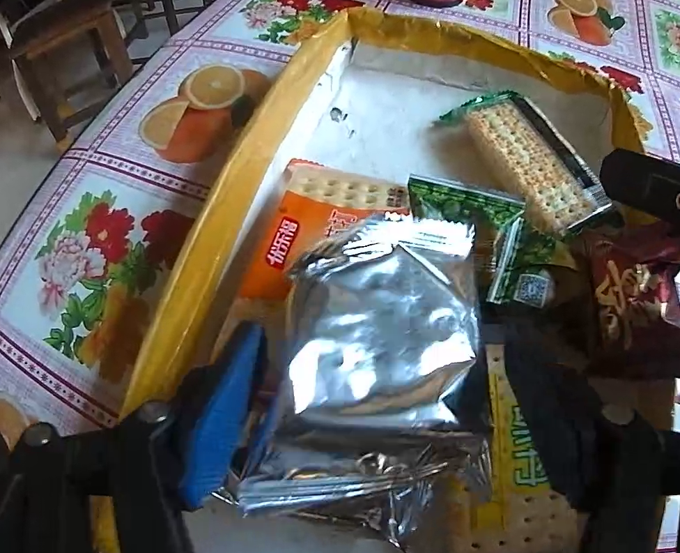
the spot at pixel x=315, y=79 distance to camera: 8.4 inches.
distance from camera to the spot at pixel x=595, y=105: 8.4 inches.
the spot at pixel x=599, y=72 to the spot at pixel x=134, y=348 straight line: 14.2 inches.
the spot at pixel x=599, y=72 distance to camera: 10.3 inches.
